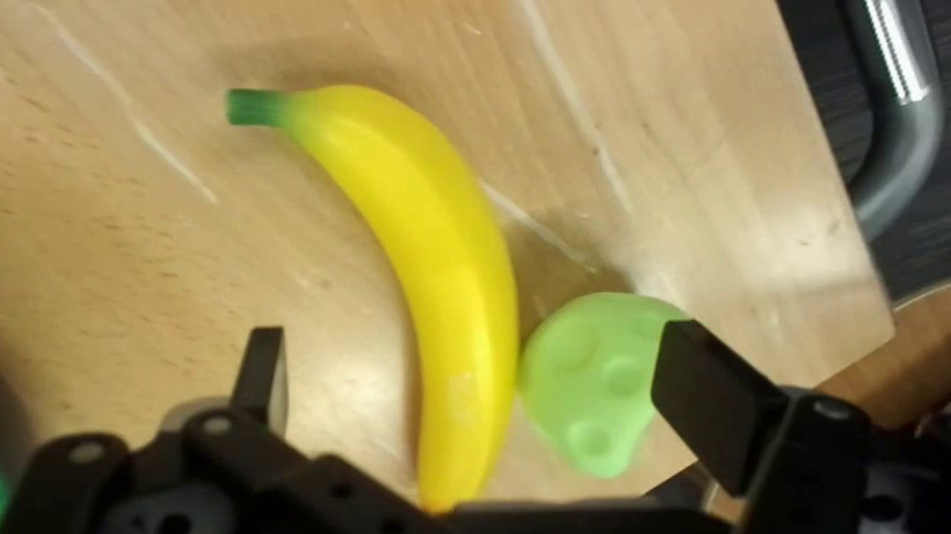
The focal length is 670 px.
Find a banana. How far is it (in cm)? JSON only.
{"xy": [394, 165], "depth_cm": 19.6}
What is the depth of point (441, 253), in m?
0.205
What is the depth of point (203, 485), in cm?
10.8
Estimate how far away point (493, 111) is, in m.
0.226
